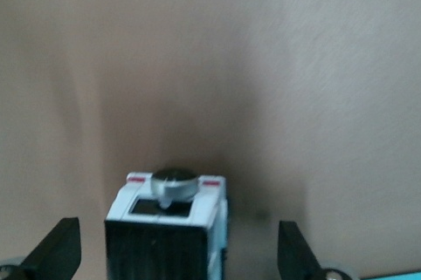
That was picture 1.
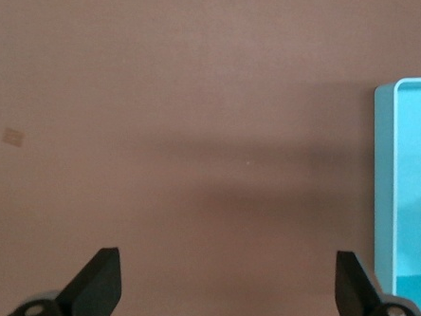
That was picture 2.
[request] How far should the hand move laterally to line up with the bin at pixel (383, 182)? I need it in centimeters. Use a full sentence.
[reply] Seen from the wrist camera, the bin at pixel (383, 182) is offset from the fingertips by 18.9 cm to the right.
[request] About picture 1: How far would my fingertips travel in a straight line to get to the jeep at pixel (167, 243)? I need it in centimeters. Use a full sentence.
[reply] Distance from the claw tips to the jeep at pixel (167, 243) is estimated at 4.0 cm.
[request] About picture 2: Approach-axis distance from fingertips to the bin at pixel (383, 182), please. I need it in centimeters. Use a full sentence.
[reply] Moving straight along its axis, the tool tip reaches the level of the bin at pixel (383, 182) after 33.1 cm.
